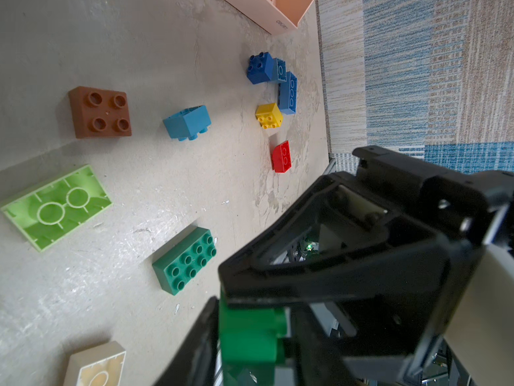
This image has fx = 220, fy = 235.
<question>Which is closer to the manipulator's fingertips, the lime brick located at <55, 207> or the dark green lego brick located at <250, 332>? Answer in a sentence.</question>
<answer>If you compare the lime brick located at <55, 207> and the dark green lego brick located at <250, 332>, the one nearest the gripper jaws is the dark green lego brick.</answer>
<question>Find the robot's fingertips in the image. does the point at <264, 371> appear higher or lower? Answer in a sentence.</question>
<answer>In the image, the point at <264, 371> appears lower than the robot's fingertips.</answer>
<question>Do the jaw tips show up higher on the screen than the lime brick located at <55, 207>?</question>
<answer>No.</answer>
